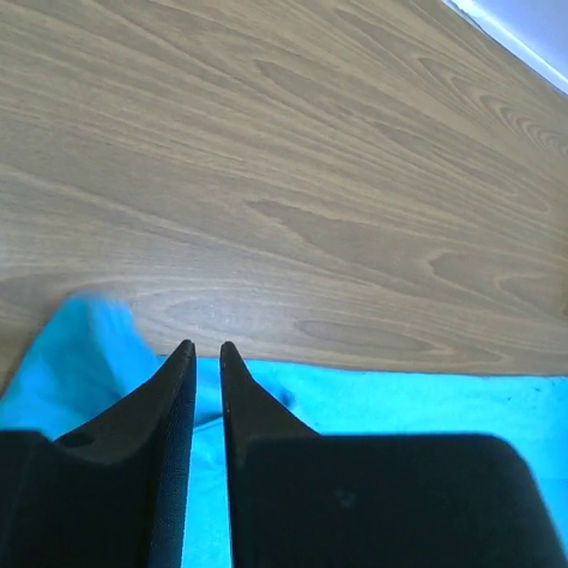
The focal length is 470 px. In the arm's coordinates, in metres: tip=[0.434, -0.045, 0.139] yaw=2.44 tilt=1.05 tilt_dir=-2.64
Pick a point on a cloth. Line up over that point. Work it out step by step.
Cloth: at (88, 358)
Spot straight below the gripper: (104, 342)
Offset right in the image ≈ -0.007 m
Offset up in the image ≈ -0.009 m
Image right, in the arm's axes = (cos(yaw), sin(yaw)) = (cos(2.44), sin(2.44)) = (-0.764, 0.645)
Image up, in the arm's axes = (-sin(yaw), cos(yaw)) = (-0.645, -0.764)
Move = offset right * image right + offset up * image up = -0.007 * (-0.764, 0.645) + (-0.009) * (-0.645, -0.764) = (0.011, 0.002) m
Target = tip + move = (0.434, -0.045) + (0.011, 0.002) = (0.445, -0.043) m
Distance to move = sqrt(0.011^2 + 0.002^2) = 0.011 m
Lined up before the move (within 0.02 m)? 0.011 < 0.02, so yes
